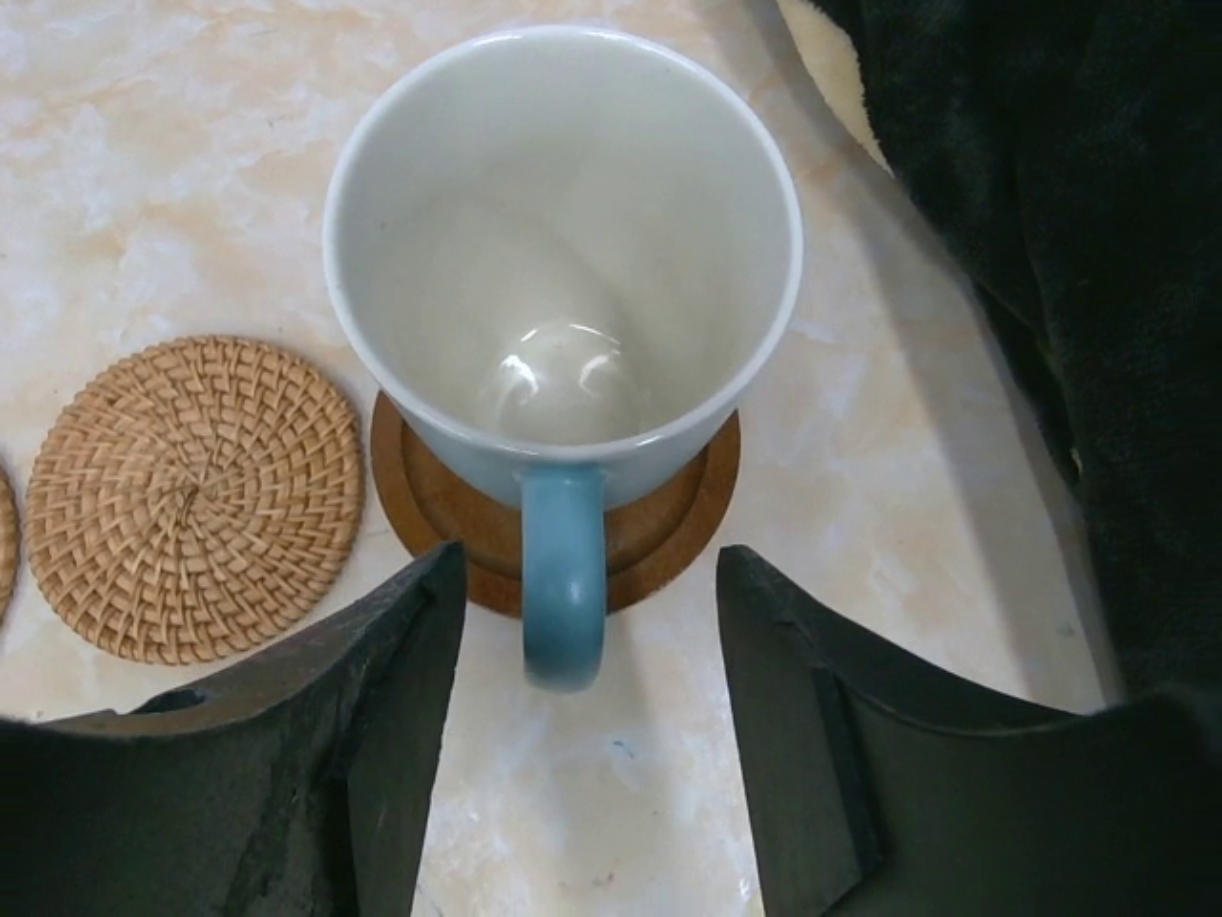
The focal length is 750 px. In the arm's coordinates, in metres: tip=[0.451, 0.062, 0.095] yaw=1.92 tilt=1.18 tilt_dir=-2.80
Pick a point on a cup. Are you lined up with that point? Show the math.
Cup: at (562, 220)
Where the gripper would land, going straight down: (592, 566)
Offset right in the picture ≈ -0.008 m
Offset up in the picture ≈ 0.086 m
Picture right, in the arm's axes = (cos(yaw), sin(yaw)) = (cos(1.92), sin(1.92)) = (-0.342, 0.940)
Picture up, in the arm's axes = (-sin(yaw), cos(yaw)) = (-0.940, -0.342)
Move = offset right × picture right + offset up × picture up = -0.008 × (-0.342, 0.940) + 0.086 × (-0.940, -0.342) = (-0.078, -0.037) m
New position = tip + move = (0.451, 0.062) + (-0.078, -0.037) = (0.373, 0.025) m
Length of the move = √((-0.078)² + (-0.037)²) = 0.086 m
Lined up (within 0.02 m)? 0.086 ≥ 0.02, so no
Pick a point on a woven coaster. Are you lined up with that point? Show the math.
Woven coaster: at (197, 486)
Where the gripper would land, going straight down: (592, 566)
Offset right in the picture ≈ -0.116 m
Offset up in the picture ≈ 0.034 m
Picture right, in the arm's axes = (cos(yaw), sin(yaw)) = (cos(1.92), sin(1.92)) = (-0.342, 0.940)
Picture up, in the arm's axes = (-sin(yaw), cos(yaw)) = (-0.940, -0.342)
Move = offset right × picture right + offset up × picture up = -0.116 × (-0.342, 0.940) + 0.034 × (-0.940, -0.342) = (0.008, -0.121) m
New position = tip + move = (0.451, 0.062) + (0.008, -0.121) = (0.459, -0.059) m
Length of the move = √(0.008² + (-0.121)²) = 0.121 m
Lined up (within 0.02 m)? 0.121 ≥ 0.02, so no
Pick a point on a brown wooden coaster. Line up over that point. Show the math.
Brown wooden coaster: at (659, 533)
Where the gripper would land, going straight down: (592, 566)
Offset right in the picture ≈ 0.019 m
Offset up in the picture ≈ 0.021 m
Picture right, in the arm's axes = (cos(yaw), sin(yaw)) = (cos(1.92), sin(1.92)) = (-0.342, 0.940)
Picture up, in the arm's axes = (-sin(yaw), cos(yaw)) = (-0.940, -0.342)
Move = offset right × picture right + offset up × picture up = 0.019 × (-0.342, 0.940) + 0.021 × (-0.940, -0.342) = (-0.026, 0.011) m
New position = tip + move = (0.451, 0.062) + (-0.026, 0.011) = (0.425, 0.073) m
Length of the move = √((-0.026)² + 0.011²) = 0.028 m
Lined up before the move (within 0.02 m)? 0.028 ≥ 0.02, so no
